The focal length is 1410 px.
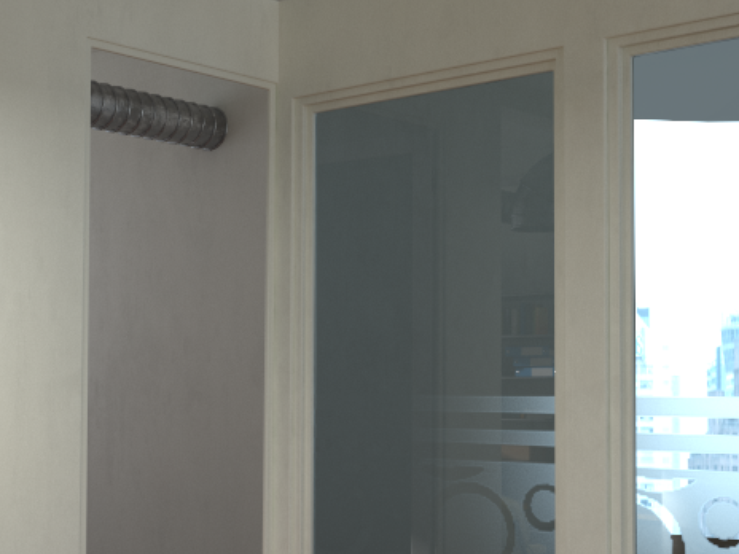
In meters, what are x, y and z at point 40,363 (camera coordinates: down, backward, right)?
(0.34, -5.46, -1.26)

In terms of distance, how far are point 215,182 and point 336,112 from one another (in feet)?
14.0

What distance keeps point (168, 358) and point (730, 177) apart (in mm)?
6055

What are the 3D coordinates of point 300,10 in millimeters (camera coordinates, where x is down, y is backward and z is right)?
(-1230, -6736, -322)

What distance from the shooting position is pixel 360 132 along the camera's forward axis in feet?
21.6

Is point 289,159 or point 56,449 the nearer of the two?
point 56,449

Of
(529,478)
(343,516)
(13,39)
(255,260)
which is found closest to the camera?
(13,39)

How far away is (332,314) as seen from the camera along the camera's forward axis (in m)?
6.60

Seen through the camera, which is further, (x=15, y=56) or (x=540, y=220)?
(x=540, y=220)

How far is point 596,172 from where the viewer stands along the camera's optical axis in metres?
5.86

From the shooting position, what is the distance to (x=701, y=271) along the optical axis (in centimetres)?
569

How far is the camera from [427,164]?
6.38 m

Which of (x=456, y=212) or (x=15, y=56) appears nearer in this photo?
(x=15, y=56)

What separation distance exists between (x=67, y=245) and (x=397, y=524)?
190cm

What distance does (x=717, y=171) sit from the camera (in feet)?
18.7

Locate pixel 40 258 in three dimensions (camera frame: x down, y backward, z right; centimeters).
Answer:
(-8, -549, -127)

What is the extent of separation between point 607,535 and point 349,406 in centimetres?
129

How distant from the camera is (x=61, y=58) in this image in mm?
5643

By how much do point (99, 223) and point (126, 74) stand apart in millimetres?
1231

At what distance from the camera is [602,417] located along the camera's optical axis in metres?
5.77

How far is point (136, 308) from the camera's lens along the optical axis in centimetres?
1120

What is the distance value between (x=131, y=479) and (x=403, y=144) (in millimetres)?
5486

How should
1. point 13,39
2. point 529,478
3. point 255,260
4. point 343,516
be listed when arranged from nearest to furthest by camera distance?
point 13,39, point 529,478, point 343,516, point 255,260
